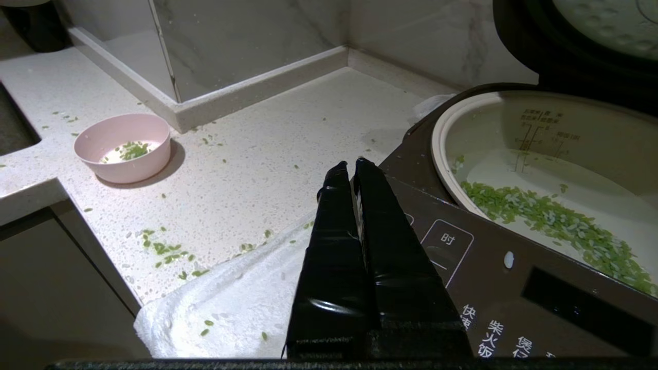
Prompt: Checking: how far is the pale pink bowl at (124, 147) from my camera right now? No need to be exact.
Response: about 490 mm

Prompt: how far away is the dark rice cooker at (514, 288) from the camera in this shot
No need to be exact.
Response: about 133 mm

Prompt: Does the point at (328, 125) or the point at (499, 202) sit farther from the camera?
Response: the point at (328, 125)

